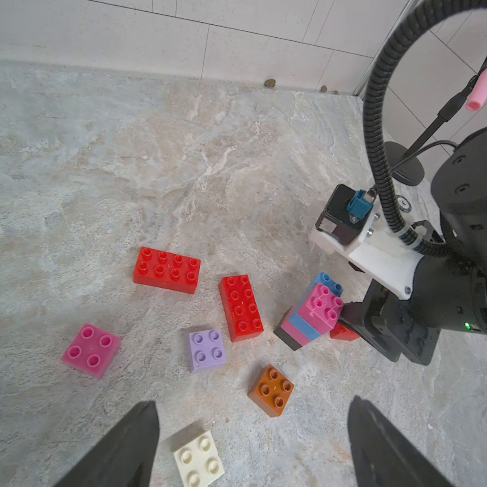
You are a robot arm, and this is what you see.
1. Is the pink brick @ column 88, row 356 more than 1.6 centimeters wide?
yep
2. To be centred horizontally in the shot, must the pink brick @ column 88, row 356 move to the right or to the left?
right
3. Does the lilac brick @ column 207, row 350 measure more than 6.4 centimeters in width?
nope
4. What displacement of the orange-brown brick @ column 270, row 393, in camera-frame left/right, up/down and forward/back, would make it coincide with the pink brick @ column 88, row 356? Use cm.
left 14.6, up 4.3 and back 3.2
5. The pink brick @ column 88, row 356 stays put; if you carried the lilac brick @ column 207, row 350 there, would you move it right or left across the image?
left
